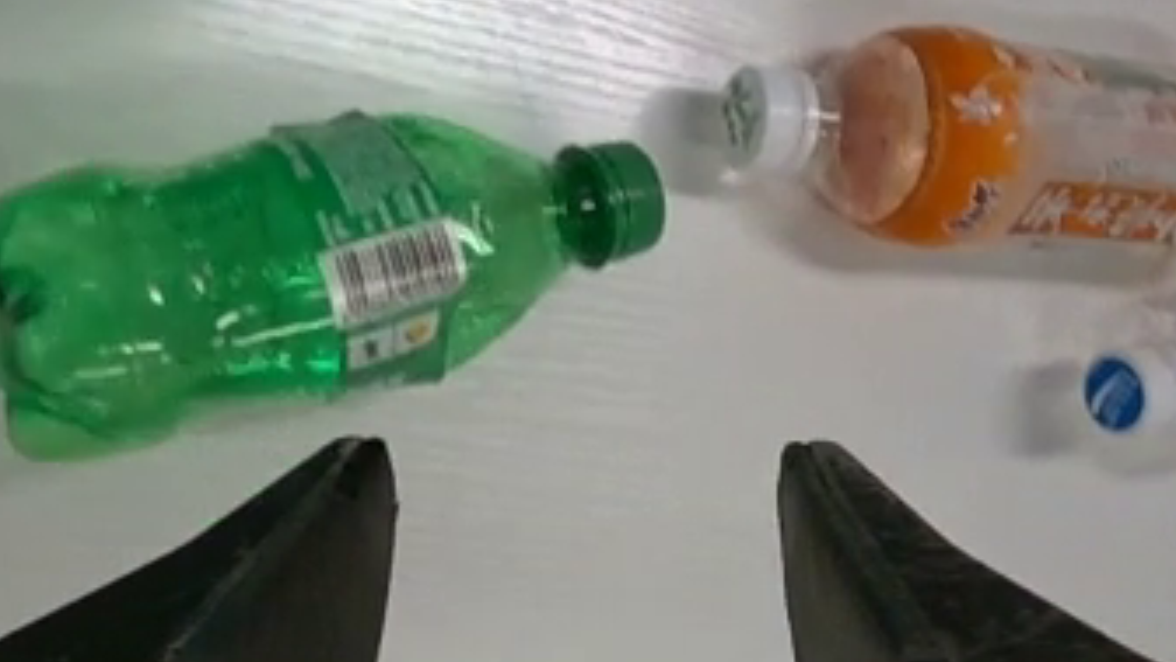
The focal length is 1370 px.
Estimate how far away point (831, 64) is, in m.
0.423
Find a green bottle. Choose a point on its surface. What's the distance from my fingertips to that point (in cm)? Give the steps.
Where the fingertips would meet: at (582, 463), depth ≈ 14.9 cm
Green bottle: at (358, 250), depth ≈ 29.0 cm
Ahead = object depth − fingertip depth = 29.0 − 14.9 = 14.1 cm
Right of the fingertips ≈ -5.3 cm
Down from the fingertips ≈ -3.0 cm
Total distance = √(ahead² + right² + down²) = √(14.1² + (-5.3)² + (-3.0)²) = 15.4 cm
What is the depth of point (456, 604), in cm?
36.6
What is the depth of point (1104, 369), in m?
0.451
